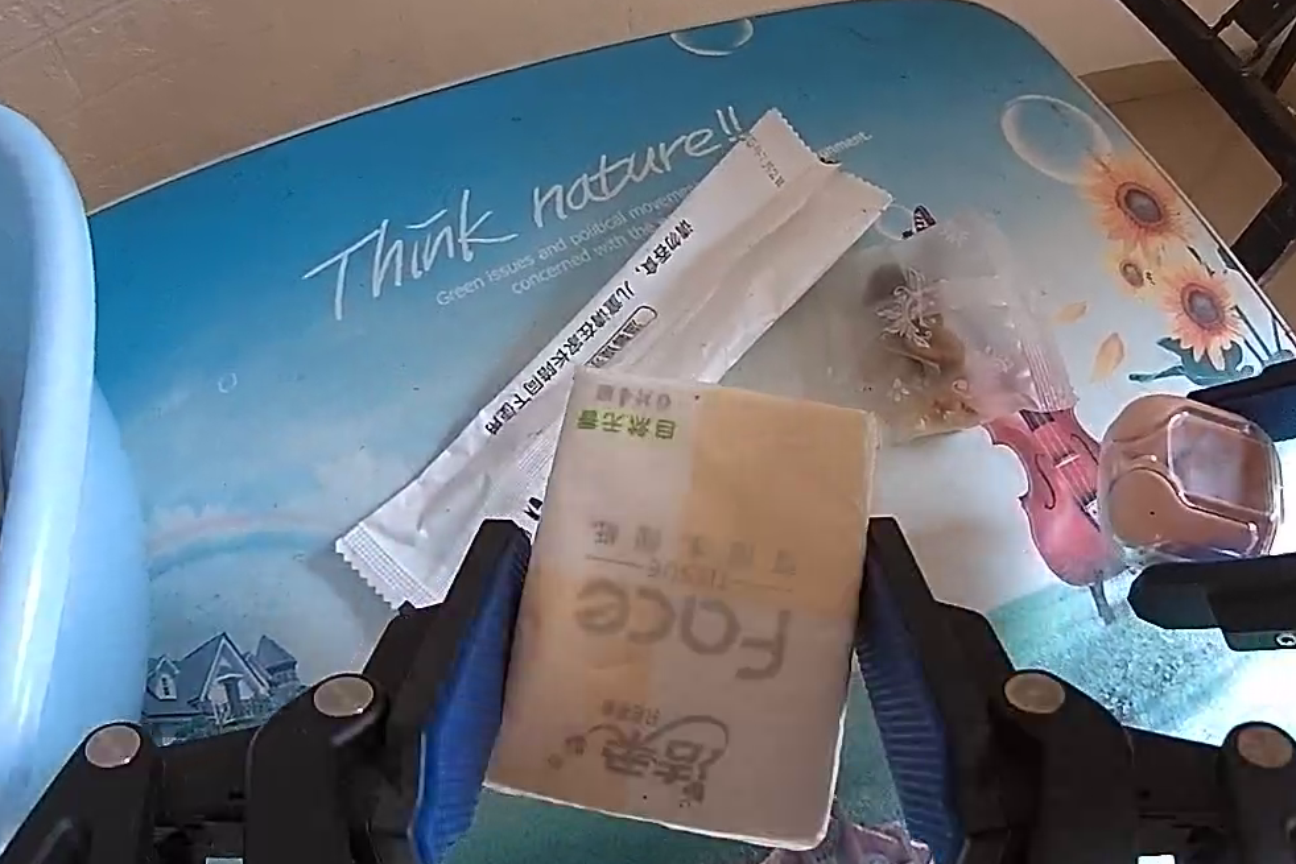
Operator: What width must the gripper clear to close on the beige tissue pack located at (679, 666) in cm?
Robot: Approx. 4.4 cm.
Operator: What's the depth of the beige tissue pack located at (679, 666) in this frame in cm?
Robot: Approx. 9.8 cm.
